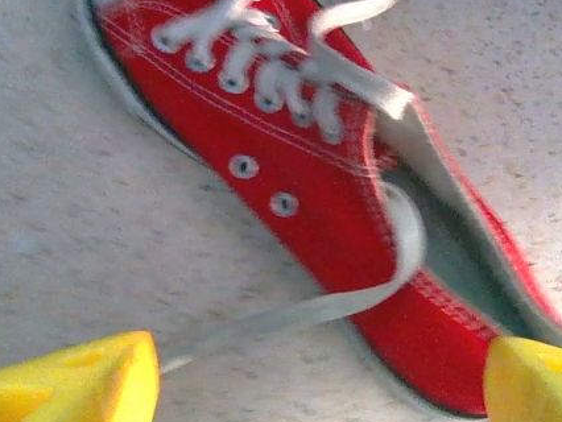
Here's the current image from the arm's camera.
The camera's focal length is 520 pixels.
Prompt: Which side of the gripper, right or left, faces toward the red canvas shoe in the camera image?
Response: Left.

Prompt: On a round trip from its current spot to the red canvas shoe and back, does the gripper's return leg head left in the camera view?
Response: No.

